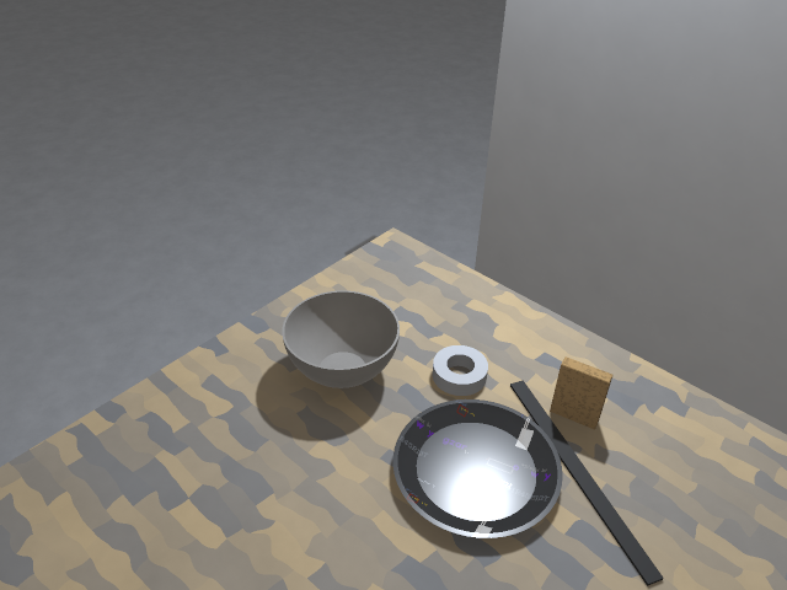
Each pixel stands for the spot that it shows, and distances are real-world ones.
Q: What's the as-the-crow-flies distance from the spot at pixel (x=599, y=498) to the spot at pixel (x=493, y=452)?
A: roughly 4.4 inches
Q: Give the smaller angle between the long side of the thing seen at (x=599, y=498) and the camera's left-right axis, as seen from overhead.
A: roughly 69 deg
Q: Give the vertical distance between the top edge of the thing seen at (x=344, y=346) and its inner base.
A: roughly 2.5 inches
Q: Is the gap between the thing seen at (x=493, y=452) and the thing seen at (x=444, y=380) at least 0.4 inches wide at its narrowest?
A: yes
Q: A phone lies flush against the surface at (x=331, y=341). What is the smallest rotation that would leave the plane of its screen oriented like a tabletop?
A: roughly 45 deg
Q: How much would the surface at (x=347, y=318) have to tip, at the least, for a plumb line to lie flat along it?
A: roughly 30 deg
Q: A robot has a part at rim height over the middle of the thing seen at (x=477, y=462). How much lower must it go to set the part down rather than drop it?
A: roughly 0.4 inches
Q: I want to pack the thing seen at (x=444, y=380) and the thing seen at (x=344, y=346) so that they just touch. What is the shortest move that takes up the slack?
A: roughly 2.0 inches
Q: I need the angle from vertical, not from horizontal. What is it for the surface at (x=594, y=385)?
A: roughly 1 deg
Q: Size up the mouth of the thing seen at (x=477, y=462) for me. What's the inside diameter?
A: roughly 6.3 inches
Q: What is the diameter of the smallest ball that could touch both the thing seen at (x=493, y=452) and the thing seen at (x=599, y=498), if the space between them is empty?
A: roughly 0.4 inches
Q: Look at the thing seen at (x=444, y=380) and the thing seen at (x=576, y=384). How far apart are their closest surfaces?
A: roughly 3.1 inches
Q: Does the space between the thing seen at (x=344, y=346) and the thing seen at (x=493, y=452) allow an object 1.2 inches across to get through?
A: yes
